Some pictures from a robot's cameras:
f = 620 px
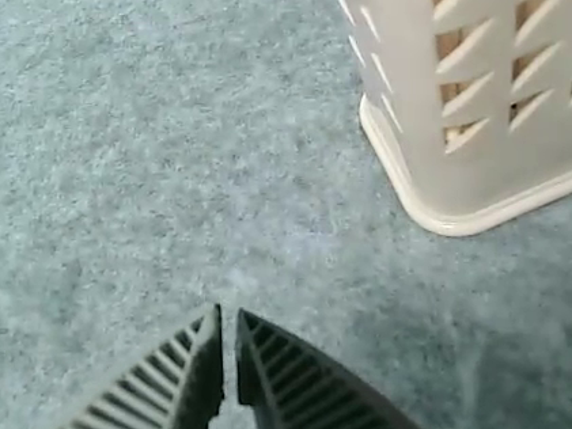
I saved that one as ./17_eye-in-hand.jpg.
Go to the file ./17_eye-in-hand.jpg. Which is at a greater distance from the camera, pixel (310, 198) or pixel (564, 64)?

pixel (310, 198)

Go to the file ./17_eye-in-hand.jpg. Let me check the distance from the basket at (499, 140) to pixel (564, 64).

about 2.2 cm

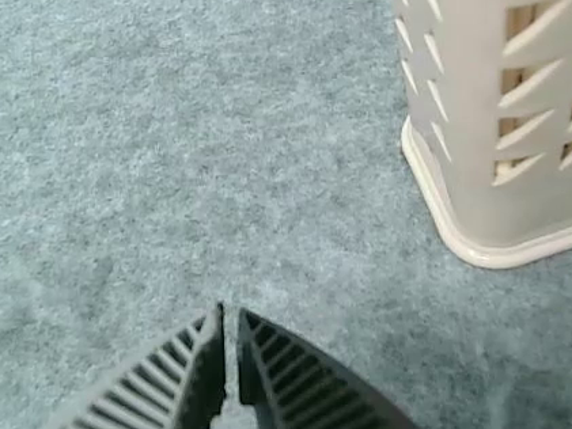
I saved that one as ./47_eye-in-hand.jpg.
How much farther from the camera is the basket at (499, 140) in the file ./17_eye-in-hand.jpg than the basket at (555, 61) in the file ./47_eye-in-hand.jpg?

2.8 cm

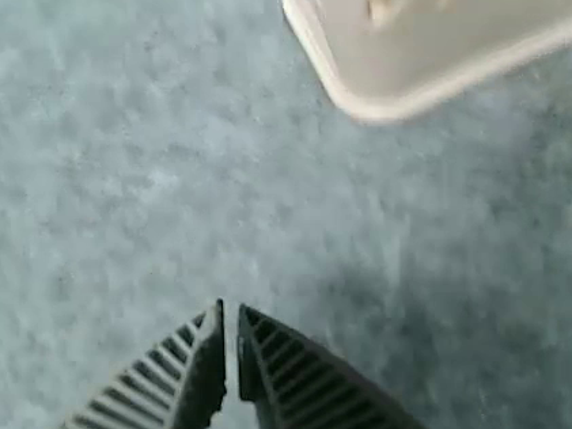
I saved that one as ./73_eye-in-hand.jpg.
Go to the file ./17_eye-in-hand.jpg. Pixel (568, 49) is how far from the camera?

about 12.4 cm

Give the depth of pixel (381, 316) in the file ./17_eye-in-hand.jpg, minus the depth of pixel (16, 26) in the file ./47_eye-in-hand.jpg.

-11.2 cm

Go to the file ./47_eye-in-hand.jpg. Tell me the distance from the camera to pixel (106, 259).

about 20.1 cm

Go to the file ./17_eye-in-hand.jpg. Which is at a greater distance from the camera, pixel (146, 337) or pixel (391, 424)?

pixel (146, 337)

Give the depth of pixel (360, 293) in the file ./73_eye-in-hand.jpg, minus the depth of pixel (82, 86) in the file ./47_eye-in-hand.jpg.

-9.9 cm

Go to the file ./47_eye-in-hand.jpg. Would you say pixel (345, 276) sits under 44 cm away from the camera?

yes

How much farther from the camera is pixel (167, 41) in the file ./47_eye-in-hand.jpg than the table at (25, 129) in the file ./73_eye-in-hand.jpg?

6.8 cm

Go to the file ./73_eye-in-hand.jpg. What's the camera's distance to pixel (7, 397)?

about 15.8 cm

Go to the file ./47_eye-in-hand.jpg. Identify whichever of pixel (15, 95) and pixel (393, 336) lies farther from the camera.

pixel (15, 95)

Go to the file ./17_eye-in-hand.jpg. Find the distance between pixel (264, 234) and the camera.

about 18.6 cm

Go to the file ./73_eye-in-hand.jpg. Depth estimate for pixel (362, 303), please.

about 14.9 cm

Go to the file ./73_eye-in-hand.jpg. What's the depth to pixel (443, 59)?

about 15.0 cm

